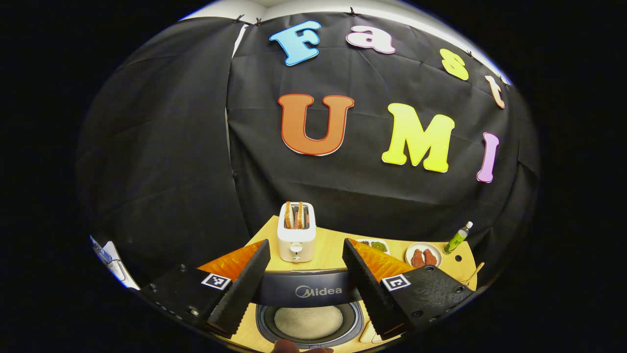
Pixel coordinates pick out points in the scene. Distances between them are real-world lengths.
Between the spot at <340, 148> and the spot at <183, 223>, how far is it? 0.858 metres
Work out how far the spot at <411, 227> is from the camera's viewpoint. 0.699 metres
How far is it from the spot at <368, 226> over to the spot at <388, 175>? 0.322 metres
Is the spot at <368, 226> located more distant from the camera compared to the spot at <340, 148>? Reply YES or NO. YES
From the spot at <398, 239>, how far is the spot at <405, 88>? 0.893 metres
Please tell me the depth of the spot at <405, 88> as seen from the camera. 0.488 metres
Need depth of the spot at <398, 239> from the camera. 0.741 metres
